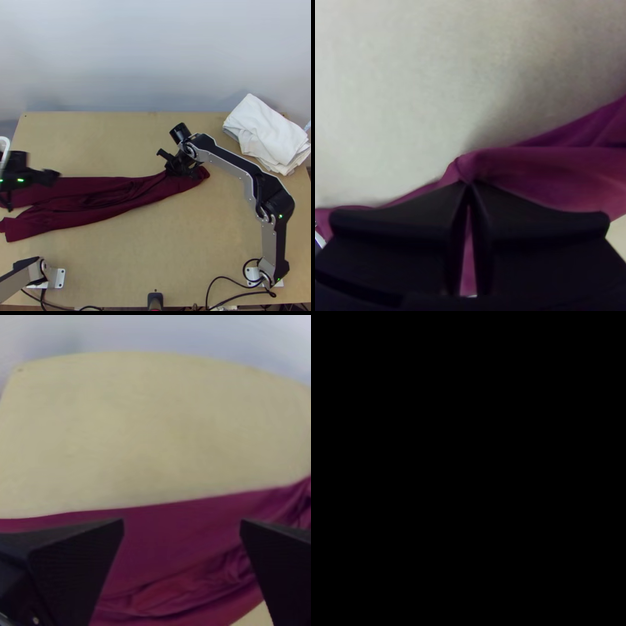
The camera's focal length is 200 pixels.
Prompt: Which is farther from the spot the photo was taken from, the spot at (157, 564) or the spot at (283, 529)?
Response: Looks like the spot at (157, 564).

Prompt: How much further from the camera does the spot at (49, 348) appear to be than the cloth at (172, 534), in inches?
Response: Roughly 5.2 in.

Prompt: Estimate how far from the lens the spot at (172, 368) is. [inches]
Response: 14.8 in or so.

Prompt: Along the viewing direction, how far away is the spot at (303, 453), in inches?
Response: Roughly 13.8 in from the viewpoint.

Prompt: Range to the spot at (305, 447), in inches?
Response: Roughly 14.2 in from the viewpoint.

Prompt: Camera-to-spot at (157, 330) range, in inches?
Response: The depth is 16.0 in.

